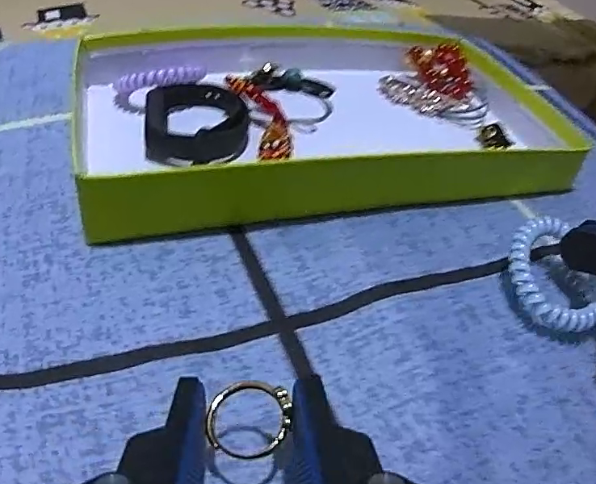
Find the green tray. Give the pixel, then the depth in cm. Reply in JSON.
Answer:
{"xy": [318, 194], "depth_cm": 20.4}

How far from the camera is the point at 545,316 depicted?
184 mm

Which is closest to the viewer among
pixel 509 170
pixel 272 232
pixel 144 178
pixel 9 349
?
pixel 9 349

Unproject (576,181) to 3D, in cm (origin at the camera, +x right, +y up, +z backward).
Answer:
(18.1, 4.0, -28.5)

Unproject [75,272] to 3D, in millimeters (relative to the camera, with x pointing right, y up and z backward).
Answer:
(-83, -11, -173)

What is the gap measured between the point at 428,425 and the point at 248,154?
0.502 feet

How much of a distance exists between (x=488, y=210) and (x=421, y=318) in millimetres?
90

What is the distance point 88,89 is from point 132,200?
0.469 feet

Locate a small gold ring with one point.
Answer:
(249, 423)

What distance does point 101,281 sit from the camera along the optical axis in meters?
0.172

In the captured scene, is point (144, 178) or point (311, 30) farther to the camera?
point (311, 30)

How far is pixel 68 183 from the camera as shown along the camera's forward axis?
210mm

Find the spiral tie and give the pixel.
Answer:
(548, 286)

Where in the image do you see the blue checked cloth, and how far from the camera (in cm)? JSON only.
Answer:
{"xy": [11, 290], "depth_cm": 16.1}

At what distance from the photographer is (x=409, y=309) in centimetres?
18.3

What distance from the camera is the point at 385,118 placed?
29.2cm

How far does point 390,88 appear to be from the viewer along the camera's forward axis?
12.38 inches

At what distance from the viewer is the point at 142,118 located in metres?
0.256

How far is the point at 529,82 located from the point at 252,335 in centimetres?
37.1

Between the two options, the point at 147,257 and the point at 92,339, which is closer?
the point at 92,339

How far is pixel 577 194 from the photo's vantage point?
274 millimetres
